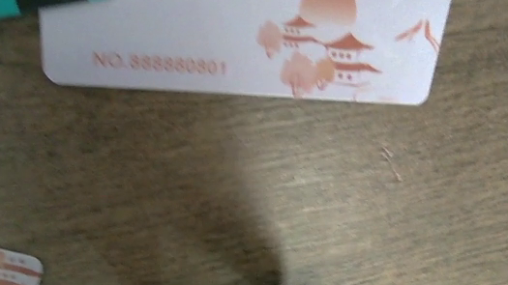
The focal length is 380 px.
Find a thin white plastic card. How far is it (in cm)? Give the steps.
Pixel: (236, 27)
Edges: (40, 22), (445, 22)
Apparent size = 445 - 40 = 405 px
Physical size ≈ 8.6 cm
Depth = focal length · physical size / apparent size = 380 · 8.6 / 405 = 8.1 cm
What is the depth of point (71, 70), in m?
0.074
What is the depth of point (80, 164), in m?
0.081
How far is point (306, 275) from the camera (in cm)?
10.1
